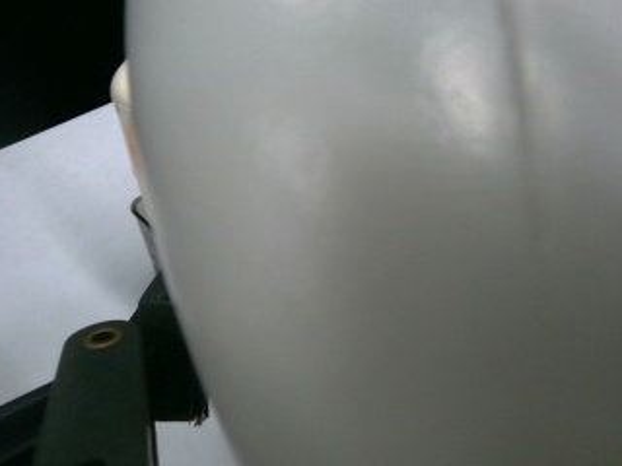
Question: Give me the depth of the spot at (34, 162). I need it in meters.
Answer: 0.425 m

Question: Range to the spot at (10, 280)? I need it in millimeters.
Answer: 334 mm

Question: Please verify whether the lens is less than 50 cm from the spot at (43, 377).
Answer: Yes

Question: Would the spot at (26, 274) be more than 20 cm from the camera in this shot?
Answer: Yes

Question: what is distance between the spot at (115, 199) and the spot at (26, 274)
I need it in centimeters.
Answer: 10.2 cm

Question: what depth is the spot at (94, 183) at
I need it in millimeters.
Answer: 413 mm

